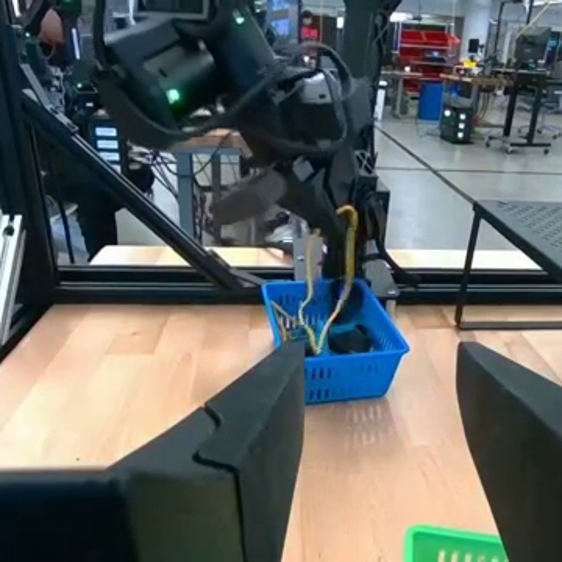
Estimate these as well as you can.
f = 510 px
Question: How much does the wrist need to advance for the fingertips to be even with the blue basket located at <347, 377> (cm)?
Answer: 28.8

